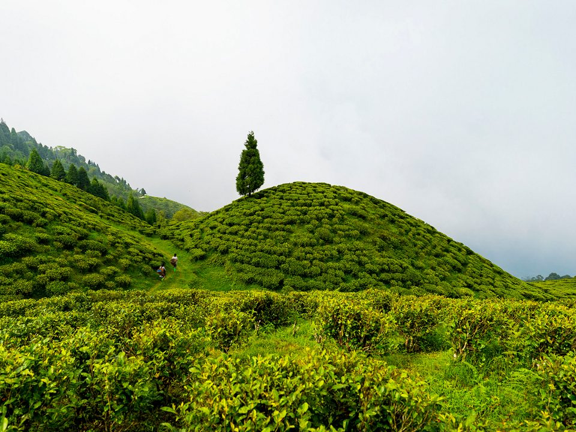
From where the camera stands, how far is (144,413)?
5.36 m

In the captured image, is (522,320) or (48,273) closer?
(522,320)

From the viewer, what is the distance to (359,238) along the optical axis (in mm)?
30398

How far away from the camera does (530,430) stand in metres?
4.05

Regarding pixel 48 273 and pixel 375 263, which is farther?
pixel 375 263

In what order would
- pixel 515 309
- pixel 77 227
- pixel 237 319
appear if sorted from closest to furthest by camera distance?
pixel 237 319 < pixel 515 309 < pixel 77 227

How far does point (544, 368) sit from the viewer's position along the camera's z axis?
234 inches

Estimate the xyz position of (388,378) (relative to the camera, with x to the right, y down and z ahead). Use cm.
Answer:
(167, 277, 449)

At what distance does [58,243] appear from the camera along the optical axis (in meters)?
20.4

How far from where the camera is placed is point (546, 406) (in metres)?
5.74

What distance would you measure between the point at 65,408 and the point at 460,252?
131ft

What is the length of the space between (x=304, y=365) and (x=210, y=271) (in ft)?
75.4

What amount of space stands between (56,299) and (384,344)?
48.7ft

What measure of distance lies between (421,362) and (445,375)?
3.35 ft

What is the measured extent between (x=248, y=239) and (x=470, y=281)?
78.3 feet

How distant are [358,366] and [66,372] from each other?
500cm

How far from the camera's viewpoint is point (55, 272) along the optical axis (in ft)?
56.9

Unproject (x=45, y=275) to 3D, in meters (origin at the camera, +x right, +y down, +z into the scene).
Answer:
(-17.11, 4.24, 16.77)

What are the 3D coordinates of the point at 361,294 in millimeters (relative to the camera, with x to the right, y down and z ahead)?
(3900, 4310, 14296)

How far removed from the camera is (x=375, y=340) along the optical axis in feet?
27.7

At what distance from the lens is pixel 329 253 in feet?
89.3

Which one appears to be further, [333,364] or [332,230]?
[332,230]

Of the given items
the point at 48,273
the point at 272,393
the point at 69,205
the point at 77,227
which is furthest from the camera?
the point at 69,205
